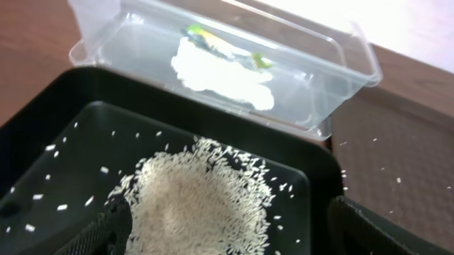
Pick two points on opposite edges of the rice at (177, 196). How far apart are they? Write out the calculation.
Actual size ≈ 13.5 cm
Edges: (124, 196), (272, 196)
Apparent size = 272 - 124 = 148 px
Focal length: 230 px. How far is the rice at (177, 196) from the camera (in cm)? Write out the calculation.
Depth = focal length × actual size / apparent size = 230 × 13.5 / 148 = 21.0 cm
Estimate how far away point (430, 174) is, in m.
0.309
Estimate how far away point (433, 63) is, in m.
0.552
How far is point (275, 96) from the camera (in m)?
0.278
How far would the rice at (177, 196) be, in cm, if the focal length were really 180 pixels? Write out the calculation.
Depth = focal length × actual size / apparent size = 180 × 13.5 / 148 = 16.4 cm
